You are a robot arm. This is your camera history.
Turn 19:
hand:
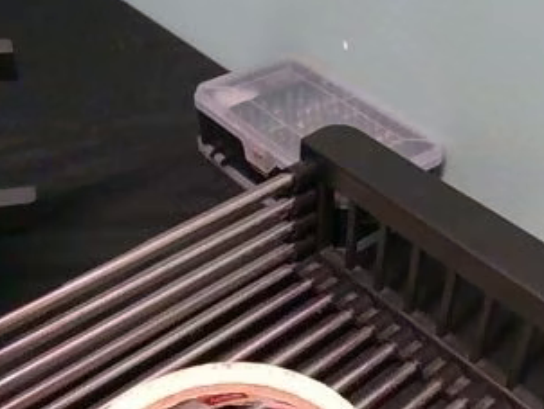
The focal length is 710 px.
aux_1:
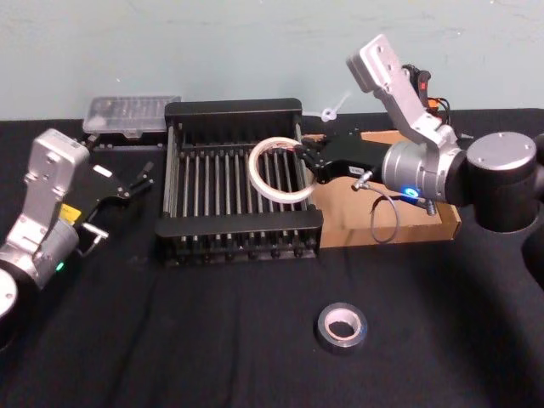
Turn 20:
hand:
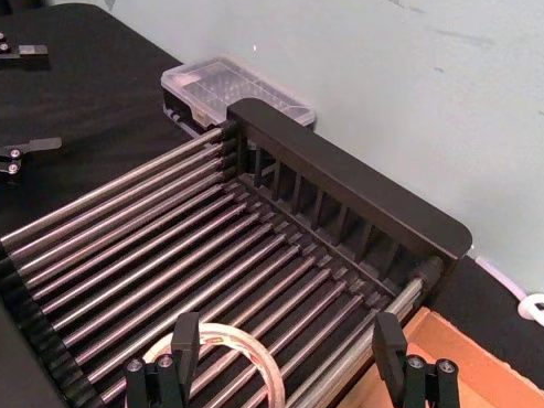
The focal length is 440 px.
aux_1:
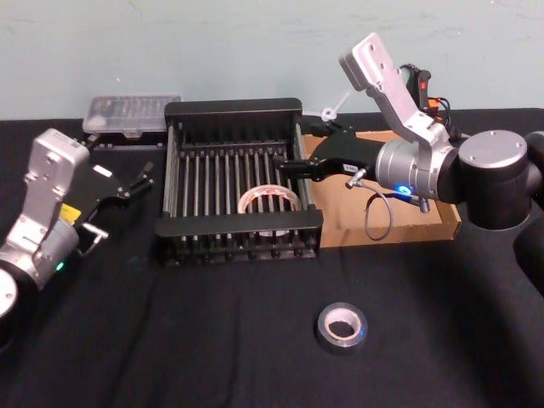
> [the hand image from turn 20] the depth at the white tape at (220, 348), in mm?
302 millimetres.
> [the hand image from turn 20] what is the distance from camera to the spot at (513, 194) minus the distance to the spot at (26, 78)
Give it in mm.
-236 millimetres.
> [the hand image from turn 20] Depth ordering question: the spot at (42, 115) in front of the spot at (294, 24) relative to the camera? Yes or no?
No.
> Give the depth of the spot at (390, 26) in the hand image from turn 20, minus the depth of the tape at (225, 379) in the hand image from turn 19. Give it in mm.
150 millimetres.
